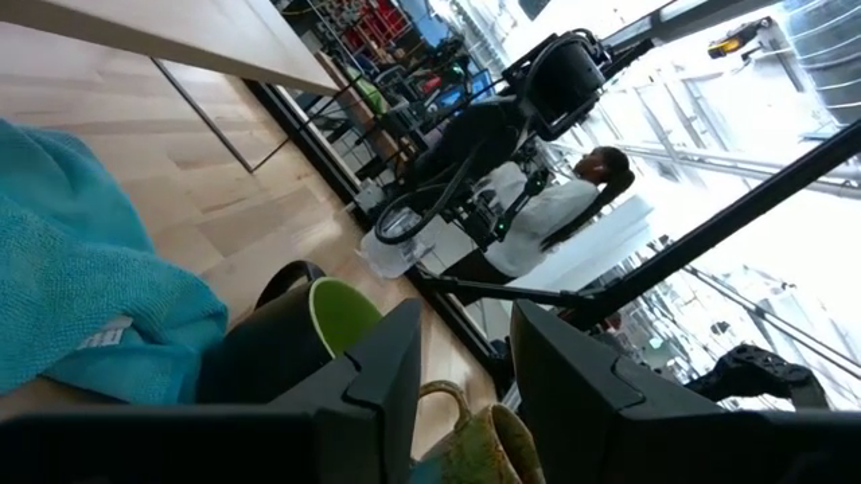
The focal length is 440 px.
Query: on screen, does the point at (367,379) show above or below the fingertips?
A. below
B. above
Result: A
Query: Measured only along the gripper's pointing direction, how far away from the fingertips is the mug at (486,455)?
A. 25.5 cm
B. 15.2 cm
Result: B
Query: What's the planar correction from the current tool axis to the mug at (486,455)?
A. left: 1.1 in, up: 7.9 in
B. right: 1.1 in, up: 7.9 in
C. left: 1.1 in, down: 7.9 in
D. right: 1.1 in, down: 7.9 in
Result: D
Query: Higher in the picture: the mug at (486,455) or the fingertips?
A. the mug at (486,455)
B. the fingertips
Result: B
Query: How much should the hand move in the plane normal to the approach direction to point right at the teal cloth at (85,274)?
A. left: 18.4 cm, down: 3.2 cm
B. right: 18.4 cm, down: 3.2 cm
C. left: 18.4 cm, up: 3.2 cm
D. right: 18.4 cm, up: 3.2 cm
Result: A
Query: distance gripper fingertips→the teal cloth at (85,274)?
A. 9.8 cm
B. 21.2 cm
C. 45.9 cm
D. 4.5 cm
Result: B
